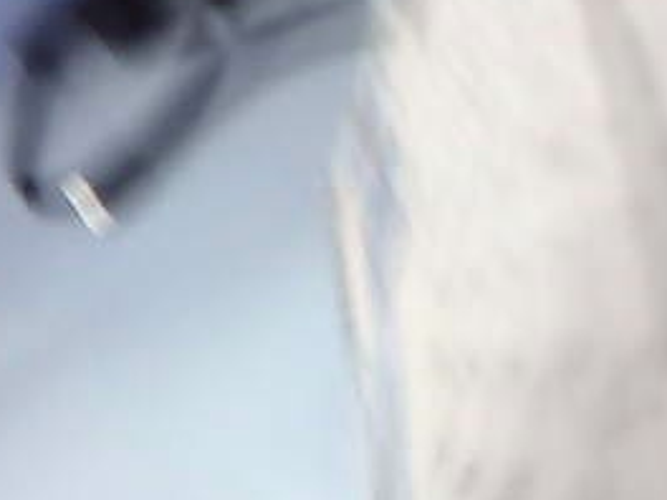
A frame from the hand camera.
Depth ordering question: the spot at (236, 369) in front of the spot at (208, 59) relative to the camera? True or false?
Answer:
true
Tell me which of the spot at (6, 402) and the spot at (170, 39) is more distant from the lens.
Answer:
the spot at (170, 39)
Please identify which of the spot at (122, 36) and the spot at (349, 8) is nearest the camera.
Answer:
the spot at (349, 8)
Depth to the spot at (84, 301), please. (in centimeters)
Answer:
33.6 centimetres
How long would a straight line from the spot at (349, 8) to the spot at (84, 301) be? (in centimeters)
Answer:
11.5 centimetres
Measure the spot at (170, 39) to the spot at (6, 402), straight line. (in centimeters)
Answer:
13.4 centimetres
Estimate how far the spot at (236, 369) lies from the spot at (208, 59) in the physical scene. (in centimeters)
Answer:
12.9 centimetres
